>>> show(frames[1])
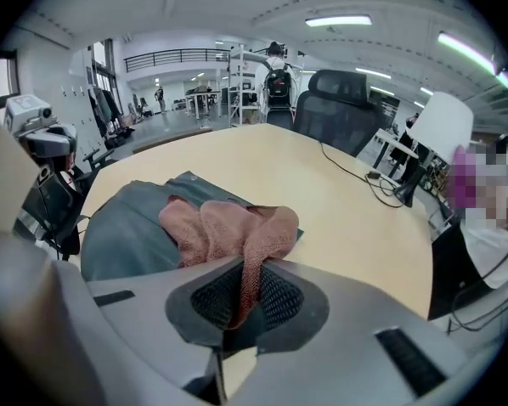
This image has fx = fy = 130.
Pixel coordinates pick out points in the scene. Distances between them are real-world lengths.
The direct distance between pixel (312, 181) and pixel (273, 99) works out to 131.6 cm.
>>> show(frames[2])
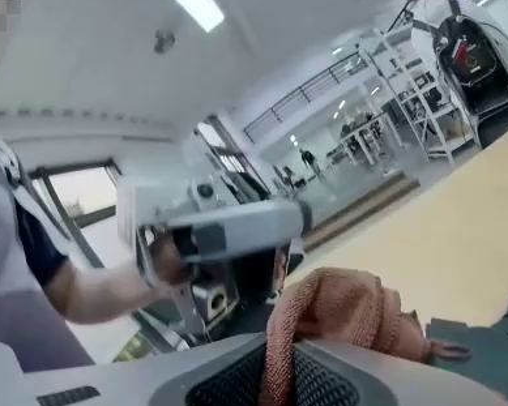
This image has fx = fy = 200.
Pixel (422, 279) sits 21.9 cm from the camera.
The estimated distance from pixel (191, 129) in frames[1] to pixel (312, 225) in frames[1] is 338.1 cm.
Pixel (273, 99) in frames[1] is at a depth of 113.6 cm.
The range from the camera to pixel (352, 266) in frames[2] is 37.6 cm.
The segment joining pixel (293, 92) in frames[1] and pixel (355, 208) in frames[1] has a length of 150.0 cm.
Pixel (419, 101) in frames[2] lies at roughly 209.2 cm from the camera.
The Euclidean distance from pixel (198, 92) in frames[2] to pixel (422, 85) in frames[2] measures 317.7 cm.
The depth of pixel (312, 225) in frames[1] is 23.5 cm.
